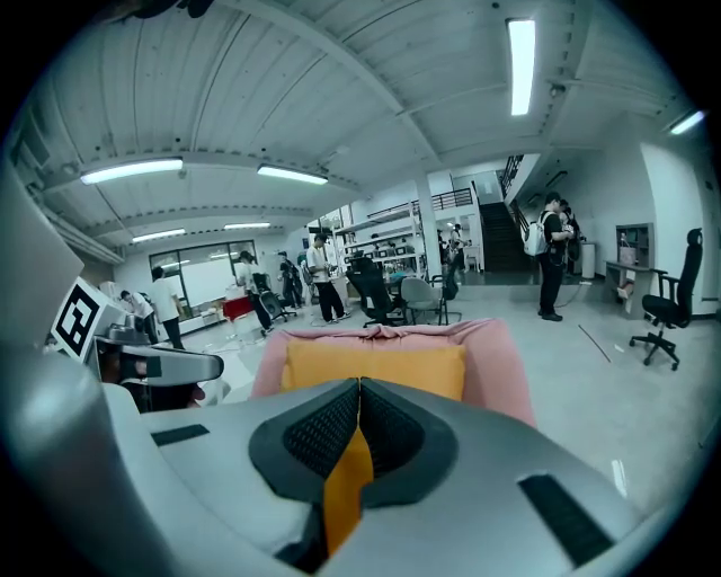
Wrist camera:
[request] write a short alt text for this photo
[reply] fisheye view past a grey and black gripper toward a pink and yellow-orange item, with people and office chairs in a large room behind.
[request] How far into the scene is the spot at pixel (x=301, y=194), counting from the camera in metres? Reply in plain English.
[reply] About 3.42 meters.
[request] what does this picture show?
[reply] it shows a wide workshop-like room seen from a gripper, with a pink and yellow-orange item in front, several people standing around, chairs, shelves and a staircase in the back.
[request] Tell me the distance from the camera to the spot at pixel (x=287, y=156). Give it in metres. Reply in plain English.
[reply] The spot at pixel (x=287, y=156) sits about 2.03 meters away.
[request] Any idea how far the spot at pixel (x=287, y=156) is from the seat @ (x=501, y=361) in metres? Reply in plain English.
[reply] Around 3.13 meters.
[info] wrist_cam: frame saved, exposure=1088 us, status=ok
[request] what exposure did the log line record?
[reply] 1088 us
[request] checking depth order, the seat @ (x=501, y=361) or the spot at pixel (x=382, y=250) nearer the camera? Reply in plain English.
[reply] The seat @ (x=501, y=361) is in front.
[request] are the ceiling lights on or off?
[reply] the ceiling lights are on.
